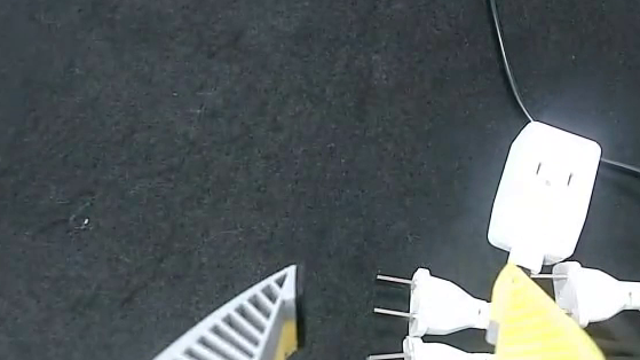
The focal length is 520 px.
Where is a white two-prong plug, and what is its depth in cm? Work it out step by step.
Position in the image: (593, 296)
Endpoints: (590, 321), (604, 271)
Span in the image = √((604 − 590)² + (321 − 271)²) = 52 px
True span ≈ 1.9 cm
Distance from the camera = focal length × true span ÷ span in the image = 520 × 1.9 ÷ 52 = 19.0 cm
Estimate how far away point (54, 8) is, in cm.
23.1
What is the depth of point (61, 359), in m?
0.183
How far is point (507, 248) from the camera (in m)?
0.190
